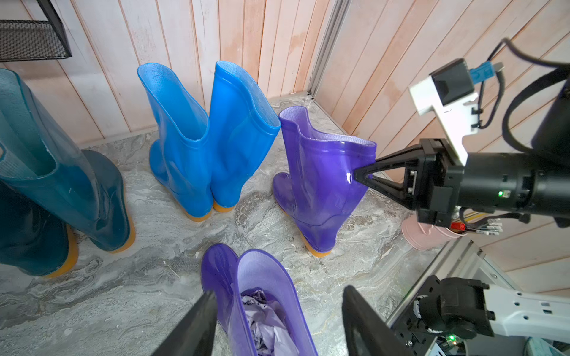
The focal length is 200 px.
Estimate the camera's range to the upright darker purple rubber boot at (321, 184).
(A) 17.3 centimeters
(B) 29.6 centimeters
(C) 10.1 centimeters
(B) 29.6 centimeters
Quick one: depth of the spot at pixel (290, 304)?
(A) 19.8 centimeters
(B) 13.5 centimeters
(A) 19.8 centimeters
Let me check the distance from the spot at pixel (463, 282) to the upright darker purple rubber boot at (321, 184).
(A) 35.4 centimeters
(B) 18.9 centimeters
(A) 35.4 centimeters
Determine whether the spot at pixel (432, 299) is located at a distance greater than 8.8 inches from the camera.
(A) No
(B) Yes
(B) Yes
